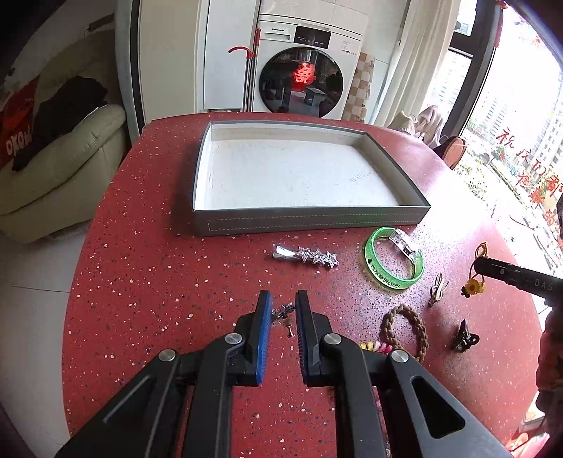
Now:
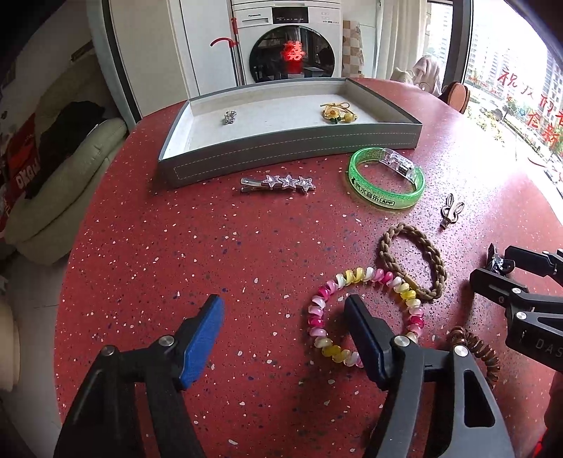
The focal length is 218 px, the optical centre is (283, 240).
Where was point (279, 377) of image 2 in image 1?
[310, 420]
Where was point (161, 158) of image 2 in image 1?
[195, 206]
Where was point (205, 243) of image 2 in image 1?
[243, 308]
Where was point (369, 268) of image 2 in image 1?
[377, 342]
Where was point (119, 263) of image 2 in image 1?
[142, 308]
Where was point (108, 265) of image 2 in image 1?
[127, 307]
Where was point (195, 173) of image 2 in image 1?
[227, 227]
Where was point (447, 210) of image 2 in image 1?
[435, 289]
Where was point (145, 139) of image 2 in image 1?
[157, 153]
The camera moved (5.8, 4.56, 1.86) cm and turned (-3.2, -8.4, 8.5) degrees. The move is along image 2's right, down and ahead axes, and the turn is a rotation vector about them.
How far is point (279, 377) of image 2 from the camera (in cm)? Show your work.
Same point in image 1: (310, 420)
Lens distortion: too large to triangulate
Depth ≈ 10.1 cm
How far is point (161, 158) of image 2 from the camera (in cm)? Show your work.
Same point in image 1: (195, 206)
Lens distortion: too large to triangulate
Depth ≈ 17.0 cm
